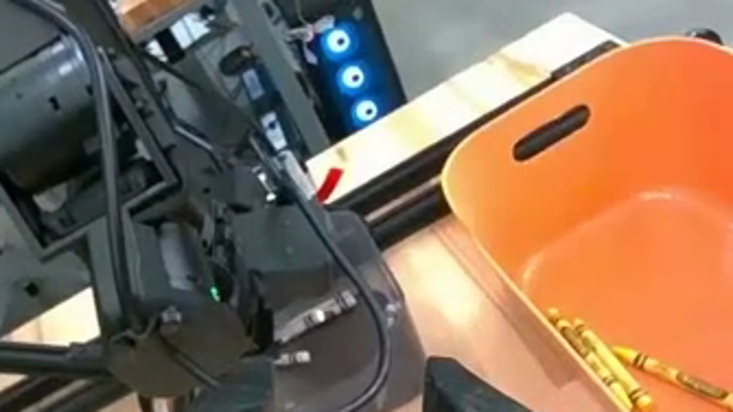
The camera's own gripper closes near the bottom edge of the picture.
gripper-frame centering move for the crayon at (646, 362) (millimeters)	right: 202, down: 143
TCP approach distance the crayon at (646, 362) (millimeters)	288
